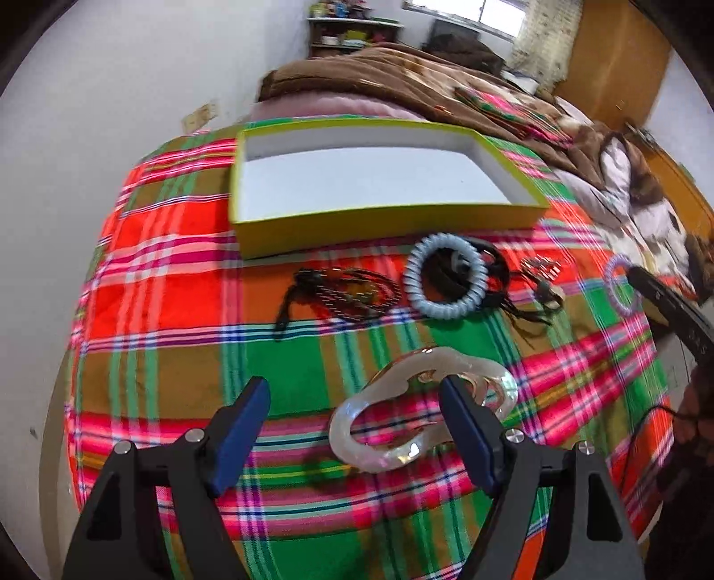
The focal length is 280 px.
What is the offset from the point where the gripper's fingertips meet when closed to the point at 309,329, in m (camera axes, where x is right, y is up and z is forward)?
(-0.024, 0.022, 0.024)

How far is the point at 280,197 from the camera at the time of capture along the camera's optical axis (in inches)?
8.18

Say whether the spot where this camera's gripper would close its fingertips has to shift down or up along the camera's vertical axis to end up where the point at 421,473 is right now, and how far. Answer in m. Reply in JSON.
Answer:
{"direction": "down", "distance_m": 0.051}

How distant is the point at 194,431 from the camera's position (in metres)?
0.071

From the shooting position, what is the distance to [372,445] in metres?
0.127

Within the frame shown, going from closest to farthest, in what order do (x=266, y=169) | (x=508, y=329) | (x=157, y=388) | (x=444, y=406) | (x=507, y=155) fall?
(x=444, y=406), (x=157, y=388), (x=508, y=329), (x=266, y=169), (x=507, y=155)

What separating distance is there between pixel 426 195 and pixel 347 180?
0.237 feet

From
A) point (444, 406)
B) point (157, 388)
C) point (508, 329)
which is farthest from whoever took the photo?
point (508, 329)

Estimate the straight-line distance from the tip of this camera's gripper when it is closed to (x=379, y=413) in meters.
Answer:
0.026

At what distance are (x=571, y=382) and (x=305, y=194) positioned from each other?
259mm

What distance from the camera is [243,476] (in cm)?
11.0

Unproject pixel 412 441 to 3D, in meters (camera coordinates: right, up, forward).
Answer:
(0.027, -0.062, 0.113)

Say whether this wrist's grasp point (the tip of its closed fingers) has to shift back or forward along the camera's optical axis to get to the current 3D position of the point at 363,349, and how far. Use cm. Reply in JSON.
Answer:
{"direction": "forward", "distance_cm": 2.2}

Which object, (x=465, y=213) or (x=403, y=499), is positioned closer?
(x=403, y=499)

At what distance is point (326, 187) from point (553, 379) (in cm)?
23.4

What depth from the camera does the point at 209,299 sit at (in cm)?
15.4

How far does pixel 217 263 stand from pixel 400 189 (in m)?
0.165

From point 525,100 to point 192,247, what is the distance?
1.779 m

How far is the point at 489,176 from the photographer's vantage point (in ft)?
0.871

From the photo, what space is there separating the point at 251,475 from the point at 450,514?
10.4 centimetres

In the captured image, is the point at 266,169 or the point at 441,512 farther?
the point at 266,169

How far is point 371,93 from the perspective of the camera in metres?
0.387

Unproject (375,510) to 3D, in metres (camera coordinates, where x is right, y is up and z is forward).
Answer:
(0.011, -0.099, 0.107)

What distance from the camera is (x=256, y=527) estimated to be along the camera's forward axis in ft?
0.312

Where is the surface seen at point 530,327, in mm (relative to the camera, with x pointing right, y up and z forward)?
(130, -15, 170)

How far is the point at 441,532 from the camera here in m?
0.101

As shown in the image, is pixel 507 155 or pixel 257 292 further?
pixel 507 155
